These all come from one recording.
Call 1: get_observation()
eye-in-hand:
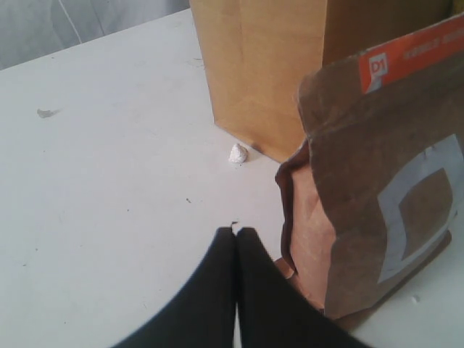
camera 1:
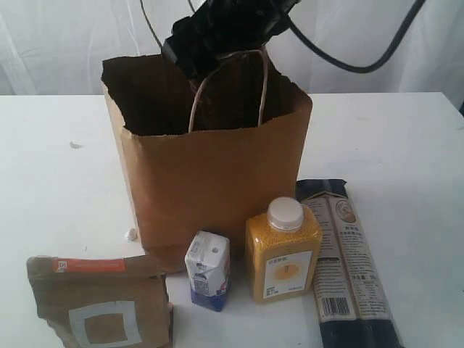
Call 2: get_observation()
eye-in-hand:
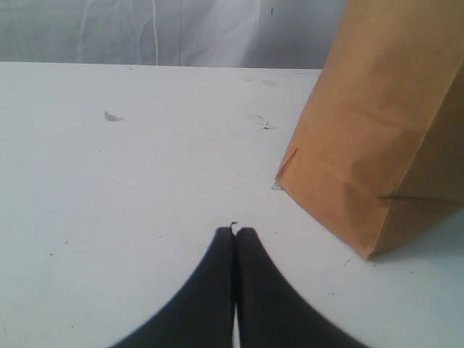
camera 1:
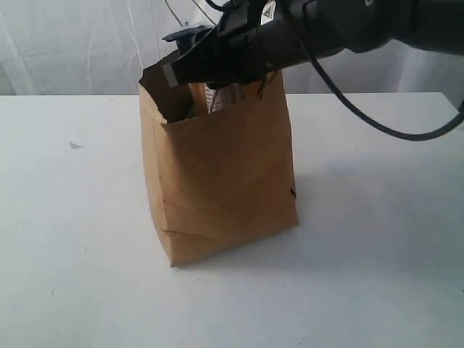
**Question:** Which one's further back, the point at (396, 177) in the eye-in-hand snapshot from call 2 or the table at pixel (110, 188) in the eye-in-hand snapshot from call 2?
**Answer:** The table at pixel (110, 188) in the eye-in-hand snapshot from call 2.

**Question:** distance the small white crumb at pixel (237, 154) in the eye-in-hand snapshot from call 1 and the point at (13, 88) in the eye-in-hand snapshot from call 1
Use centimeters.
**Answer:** Around 42.4 cm, point to point.

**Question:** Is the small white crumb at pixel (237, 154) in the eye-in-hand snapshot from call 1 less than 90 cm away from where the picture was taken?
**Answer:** yep

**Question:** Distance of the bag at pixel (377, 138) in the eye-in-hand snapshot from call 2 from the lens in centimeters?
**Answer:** 29.1 cm.

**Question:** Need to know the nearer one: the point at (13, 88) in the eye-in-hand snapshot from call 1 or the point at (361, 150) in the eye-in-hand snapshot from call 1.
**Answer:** That would be the point at (361, 150) in the eye-in-hand snapshot from call 1.

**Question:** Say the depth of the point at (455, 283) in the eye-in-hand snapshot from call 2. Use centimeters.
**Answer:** 33.1 cm.

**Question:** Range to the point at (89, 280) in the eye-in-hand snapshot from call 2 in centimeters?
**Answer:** Its depth is about 29.3 cm.

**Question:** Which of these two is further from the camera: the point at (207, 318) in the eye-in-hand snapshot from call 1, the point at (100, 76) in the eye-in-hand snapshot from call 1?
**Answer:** The point at (100, 76) in the eye-in-hand snapshot from call 1 sits farther back.

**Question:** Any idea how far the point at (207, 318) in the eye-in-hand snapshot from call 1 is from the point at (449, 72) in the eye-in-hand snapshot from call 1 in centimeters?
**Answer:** 15.1 cm

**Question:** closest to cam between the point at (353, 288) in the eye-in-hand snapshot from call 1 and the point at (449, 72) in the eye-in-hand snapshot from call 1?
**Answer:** I'd say the point at (449, 72) in the eye-in-hand snapshot from call 1.

